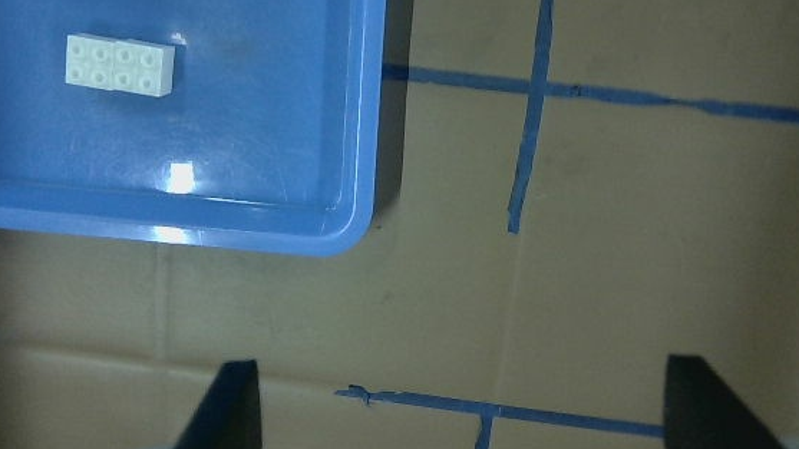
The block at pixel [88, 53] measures 3.1 centimeters across.
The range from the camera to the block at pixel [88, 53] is 43.3 centimeters.
